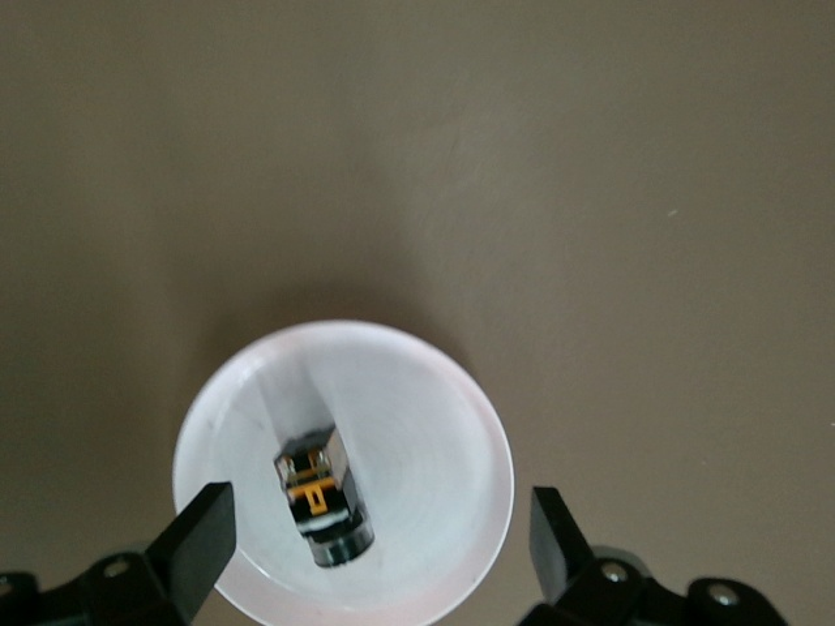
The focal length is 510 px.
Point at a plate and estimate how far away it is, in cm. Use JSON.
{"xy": [422, 431], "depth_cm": 28.1}
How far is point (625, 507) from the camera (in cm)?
29.5
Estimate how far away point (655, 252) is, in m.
0.28
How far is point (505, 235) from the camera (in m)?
0.28
